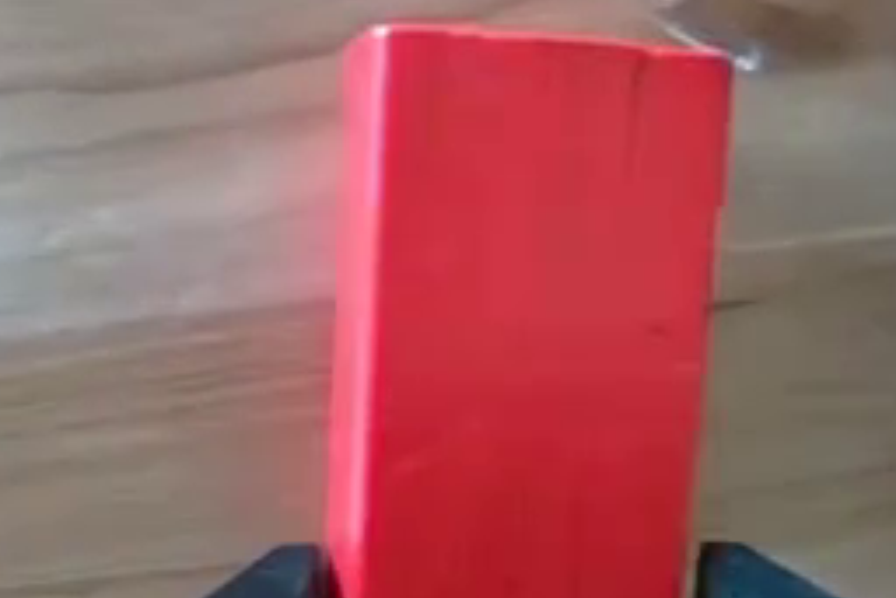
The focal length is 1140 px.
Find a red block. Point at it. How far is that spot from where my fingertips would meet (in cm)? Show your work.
Where the fingertips would meet: at (526, 583), depth ≈ 10.9 cm
Red block: at (537, 141), depth ≈ 9.1 cm
Forward = object depth - fingertip depth = 9.1 - 10.9 = -1.8 cm
Right of the fingertips ≈ -0.1 cm
Down from the fingertips ≈ -3.8 cm
Straight-line distance = √(forward² + right² + down²) = √((-1.8)² + (-0.1)² + (-3.8)²) = 4.2 cm
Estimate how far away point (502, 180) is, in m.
0.091
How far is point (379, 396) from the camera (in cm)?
9.3
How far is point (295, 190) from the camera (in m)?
0.106
